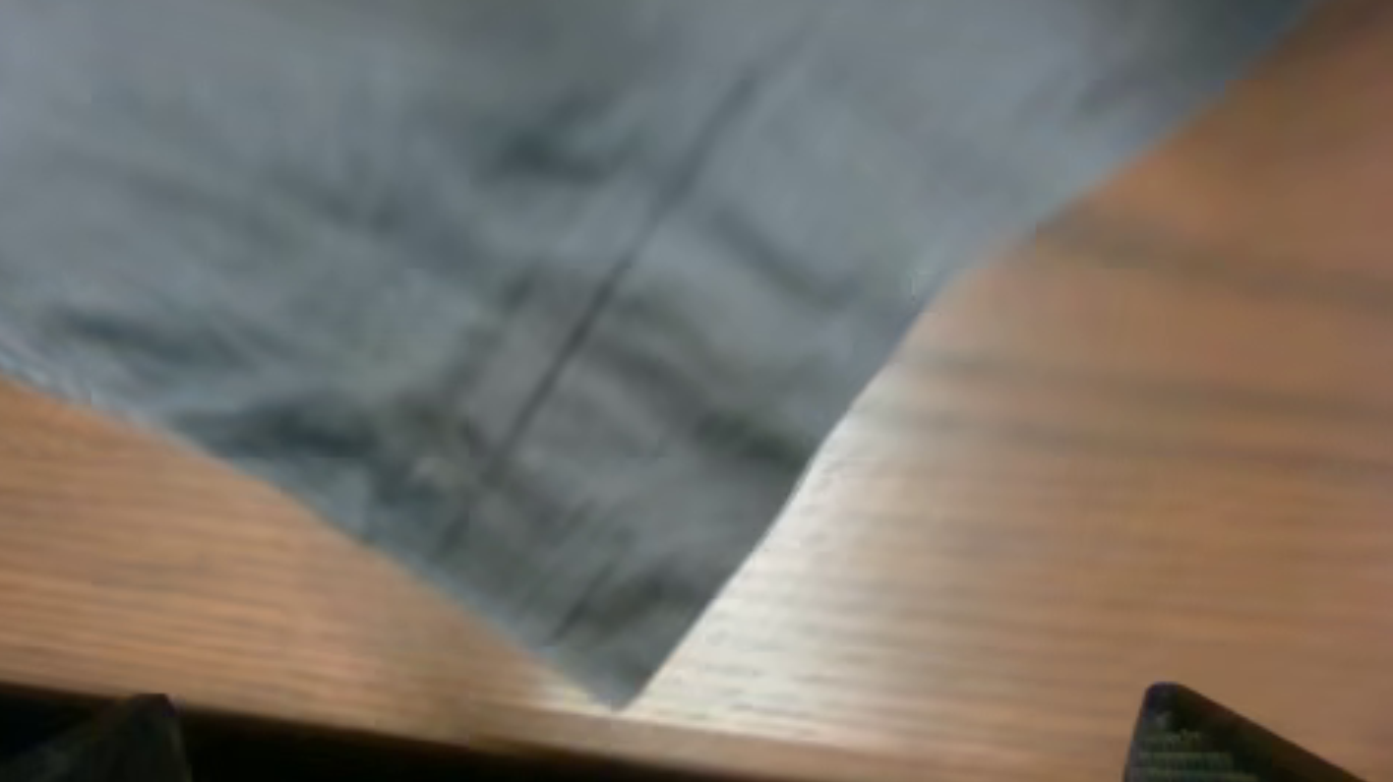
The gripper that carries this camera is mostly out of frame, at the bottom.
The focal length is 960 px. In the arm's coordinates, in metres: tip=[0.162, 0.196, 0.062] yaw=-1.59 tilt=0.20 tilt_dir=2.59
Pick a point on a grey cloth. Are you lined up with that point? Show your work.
Grey cloth: at (464, 190)
Where the gripper would land: (701, 361)
Gap right in the picture ≈ -0.037 m
Gap up in the picture ≈ 0.028 m
Picture right, in the arm's axes = (cos(yaw), sin(yaw)) = (cos(-1.59), sin(-1.59)) = (-0.019, -1.000)
Picture up, in the arm's axes = (-sin(yaw), cos(yaw)) = (1.000, -0.019)
Move = gap right * picture right + gap up * picture up = -0.037 * (-0.019, -1.000) + 0.028 * (1.000, -0.019) = (0.029, 0.036) m
Goal = tip + move = (0.162, 0.196) + (0.029, 0.036) = (0.191, 0.232) m
Length of the move = sqrt(0.029^2 + 0.036^2) = 0.046 m
Lined up (within 0.02 m)? 0.046 >= 0.02, so no
